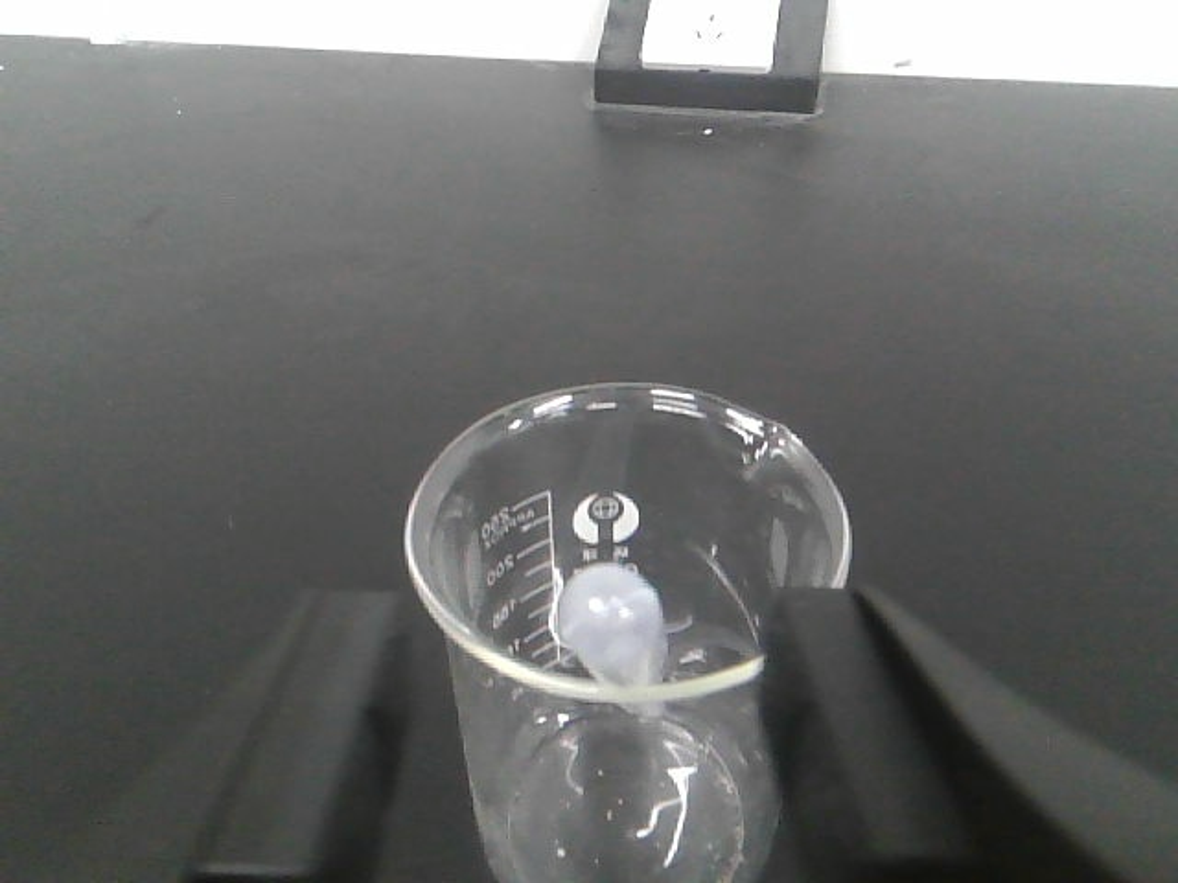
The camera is 20.0 centimetres above the table.
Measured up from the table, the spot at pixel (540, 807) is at 5.5 centimetres.
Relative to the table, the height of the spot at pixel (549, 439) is 8.8 centimetres.
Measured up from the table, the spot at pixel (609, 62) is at 2.7 centimetres.
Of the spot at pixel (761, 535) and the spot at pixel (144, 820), the spot at pixel (144, 820) is higher.
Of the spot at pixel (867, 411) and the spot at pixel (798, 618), the spot at pixel (798, 618) is higher.
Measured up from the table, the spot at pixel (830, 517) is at 9.1 centimetres.
